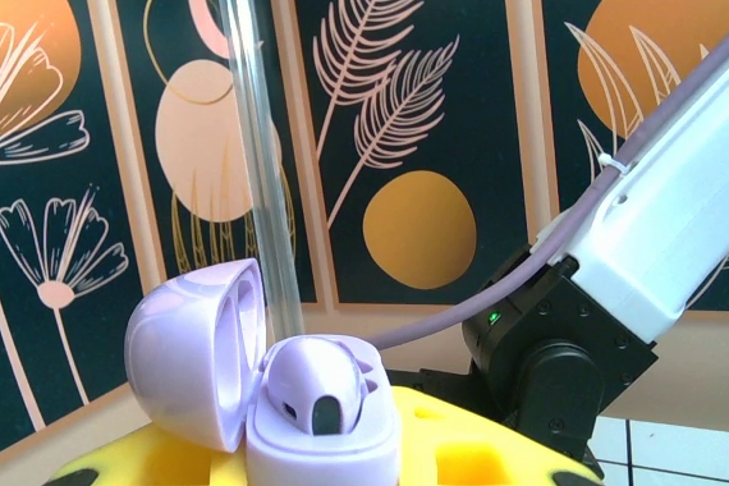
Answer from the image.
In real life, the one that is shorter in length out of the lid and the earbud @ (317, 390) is the earbud.
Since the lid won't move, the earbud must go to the left in the image to meet it.
